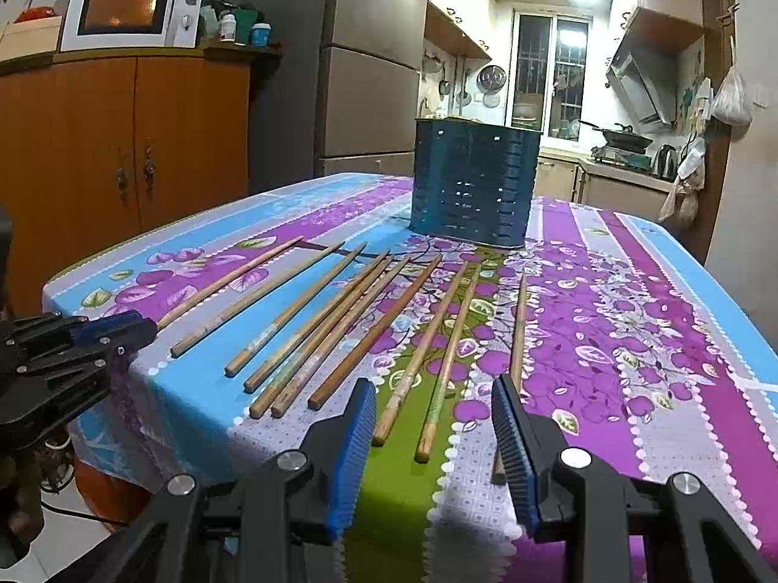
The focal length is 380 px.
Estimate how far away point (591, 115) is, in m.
3.122
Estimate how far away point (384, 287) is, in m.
0.310
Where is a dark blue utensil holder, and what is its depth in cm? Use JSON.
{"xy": [474, 170], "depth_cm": 40.4}
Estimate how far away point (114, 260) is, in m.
0.329
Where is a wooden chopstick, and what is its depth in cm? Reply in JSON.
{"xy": [338, 376], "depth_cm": 19.6}
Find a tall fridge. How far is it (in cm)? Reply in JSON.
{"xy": [351, 45], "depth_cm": 94.4}
